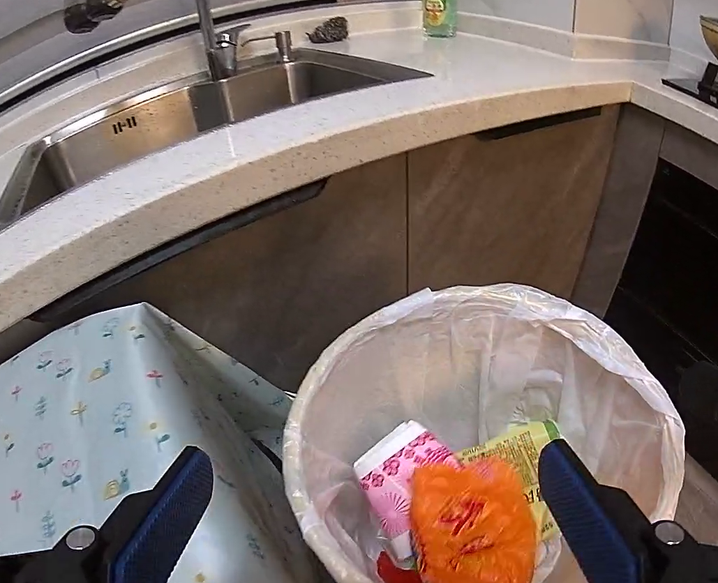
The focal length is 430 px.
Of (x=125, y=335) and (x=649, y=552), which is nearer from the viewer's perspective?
(x=649, y=552)

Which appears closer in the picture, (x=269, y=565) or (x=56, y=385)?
(x=269, y=565)

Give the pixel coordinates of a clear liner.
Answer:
(614, 358)

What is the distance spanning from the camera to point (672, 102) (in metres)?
0.535

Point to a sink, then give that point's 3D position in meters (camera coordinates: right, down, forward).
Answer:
[147,128], at (-0.391, -0.307, 0.689)

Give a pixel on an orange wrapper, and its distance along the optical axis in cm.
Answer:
(472, 544), 23.9 cm

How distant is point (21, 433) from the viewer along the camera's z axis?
225mm

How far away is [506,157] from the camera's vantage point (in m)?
0.539

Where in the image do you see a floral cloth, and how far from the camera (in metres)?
(42, 429), 0.227 metres

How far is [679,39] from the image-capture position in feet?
2.693

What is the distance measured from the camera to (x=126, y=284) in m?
0.337

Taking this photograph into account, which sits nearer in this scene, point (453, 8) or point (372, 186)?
point (372, 186)

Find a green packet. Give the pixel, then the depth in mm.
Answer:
[509,440], 303 mm

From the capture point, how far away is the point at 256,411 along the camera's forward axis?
17.39 inches

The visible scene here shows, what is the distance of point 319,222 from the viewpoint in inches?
17.04

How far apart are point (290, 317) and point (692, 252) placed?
732 mm

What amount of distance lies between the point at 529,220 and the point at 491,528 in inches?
20.89

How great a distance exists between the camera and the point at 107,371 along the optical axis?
26.4cm

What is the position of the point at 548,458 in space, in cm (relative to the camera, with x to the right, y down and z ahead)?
(5.1, 4.4, 10.0)

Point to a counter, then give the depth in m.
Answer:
(301,149), 0.360 m

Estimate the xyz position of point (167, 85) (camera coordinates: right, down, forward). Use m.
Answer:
(-0.361, -0.396, 0.692)

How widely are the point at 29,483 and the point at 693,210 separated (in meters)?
0.957

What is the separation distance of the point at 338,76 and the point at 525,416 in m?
0.589
